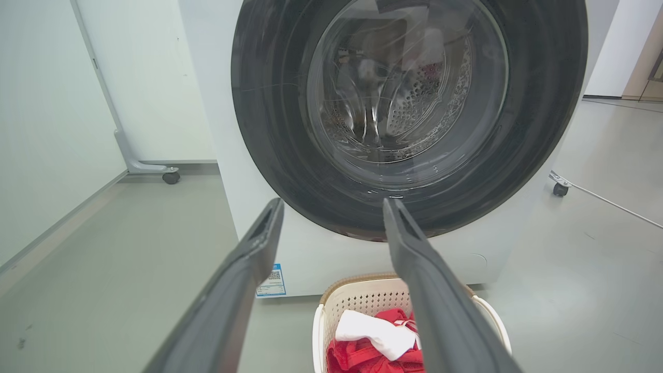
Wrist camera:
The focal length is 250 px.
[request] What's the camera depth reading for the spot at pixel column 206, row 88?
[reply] Estimated at 36.1 cm.
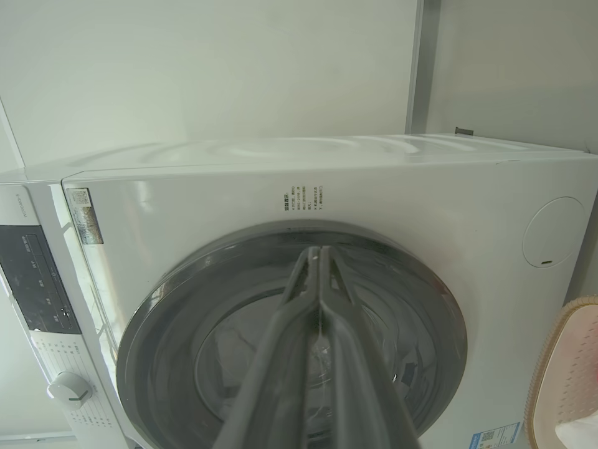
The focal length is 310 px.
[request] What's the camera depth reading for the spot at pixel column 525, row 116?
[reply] Estimated at 57.4 cm.
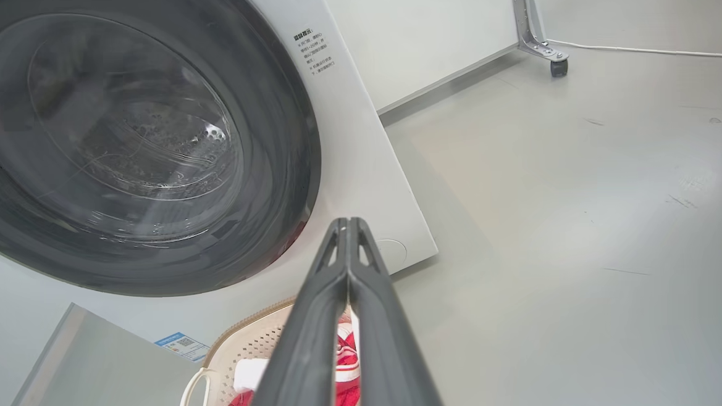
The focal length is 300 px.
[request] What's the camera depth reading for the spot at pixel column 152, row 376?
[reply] Estimated at 74.3 cm.
